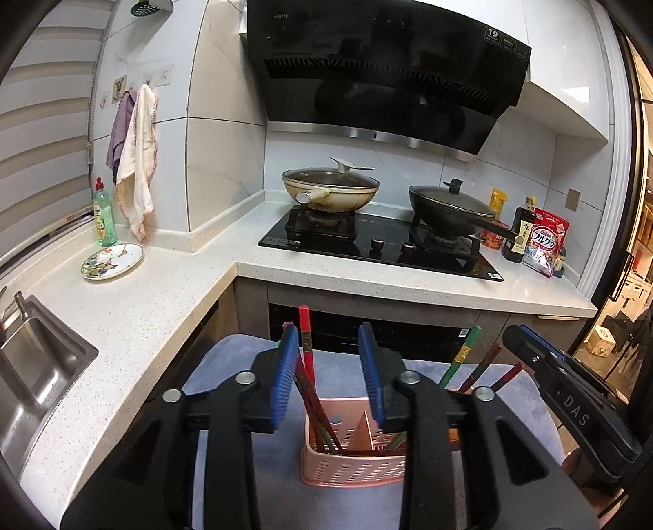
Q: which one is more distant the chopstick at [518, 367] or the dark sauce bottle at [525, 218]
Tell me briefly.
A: The dark sauce bottle, by depth.
